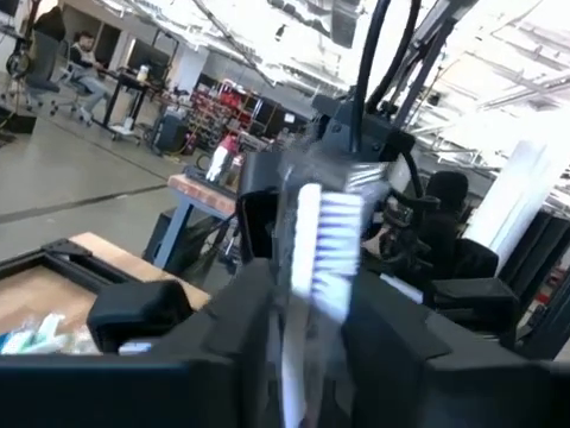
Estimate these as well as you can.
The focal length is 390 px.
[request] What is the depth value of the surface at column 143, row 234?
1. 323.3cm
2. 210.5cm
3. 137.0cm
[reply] 1
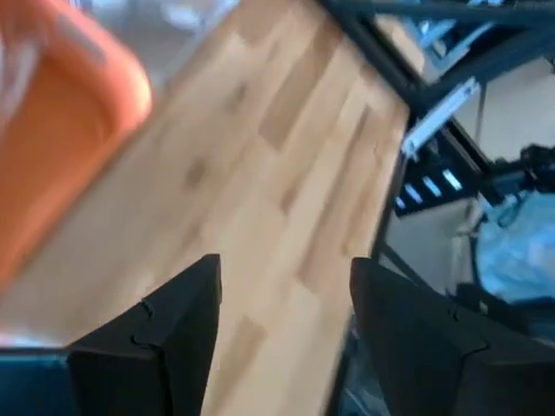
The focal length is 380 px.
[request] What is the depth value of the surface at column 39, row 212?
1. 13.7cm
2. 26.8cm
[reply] 2
